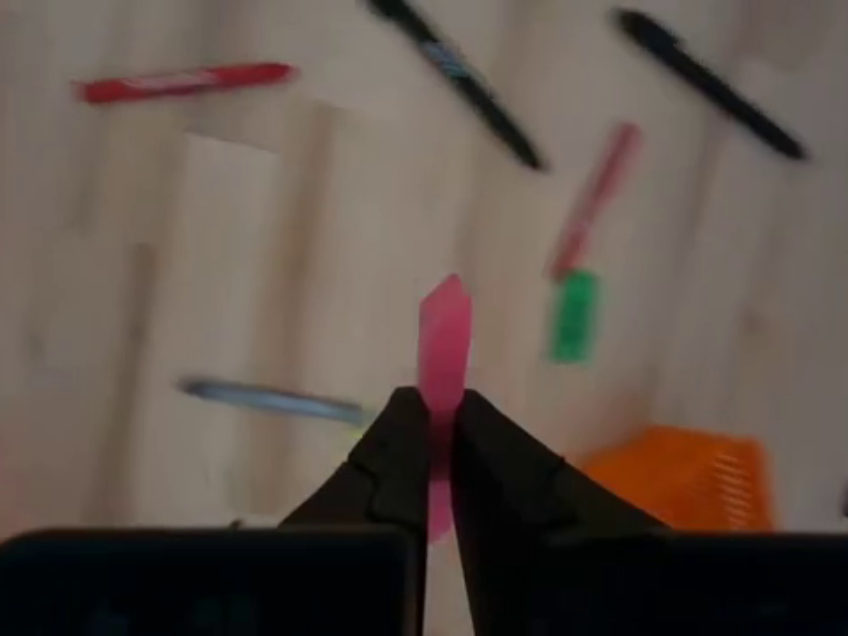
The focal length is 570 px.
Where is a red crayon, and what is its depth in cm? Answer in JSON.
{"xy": [121, 89], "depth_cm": 23.4}
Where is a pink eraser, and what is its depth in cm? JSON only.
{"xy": [439, 363], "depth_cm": 9.7}
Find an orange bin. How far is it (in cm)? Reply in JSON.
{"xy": [686, 474], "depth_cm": 27.4}
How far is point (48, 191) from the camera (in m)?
0.24
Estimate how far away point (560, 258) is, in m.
0.30
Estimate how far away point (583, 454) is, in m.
0.33
